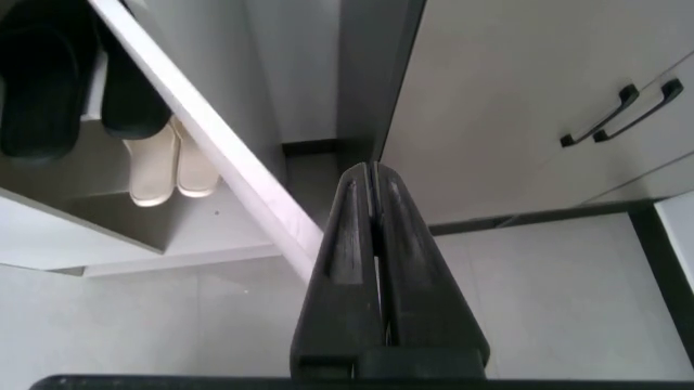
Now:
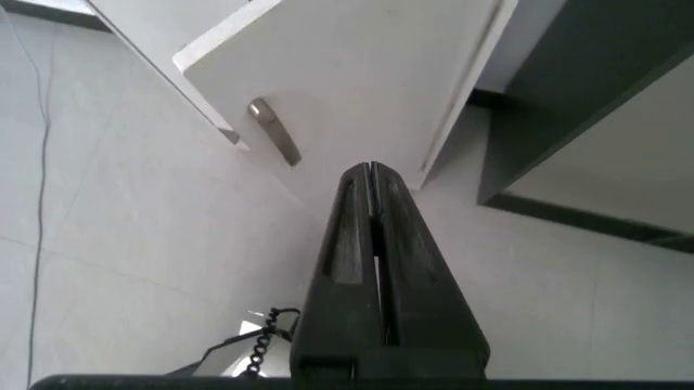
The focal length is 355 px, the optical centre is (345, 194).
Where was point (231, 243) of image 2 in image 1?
hidden
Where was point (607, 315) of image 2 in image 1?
[492, 311]
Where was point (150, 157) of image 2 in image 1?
out of view
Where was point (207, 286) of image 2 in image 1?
out of view
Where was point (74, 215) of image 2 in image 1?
out of view
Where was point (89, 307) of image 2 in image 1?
out of view
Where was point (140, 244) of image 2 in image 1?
out of view
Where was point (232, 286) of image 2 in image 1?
out of view
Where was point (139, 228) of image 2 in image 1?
out of view
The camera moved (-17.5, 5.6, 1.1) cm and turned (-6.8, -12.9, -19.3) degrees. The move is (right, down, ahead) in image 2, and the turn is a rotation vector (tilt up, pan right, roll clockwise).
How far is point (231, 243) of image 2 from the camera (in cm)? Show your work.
Match in image 1: hidden, so can't triangulate
Depth by eye ≈ 108.3 cm
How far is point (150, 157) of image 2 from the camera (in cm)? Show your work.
Match in image 1: out of view, so can't triangulate
Depth by eye ≈ 113.4 cm
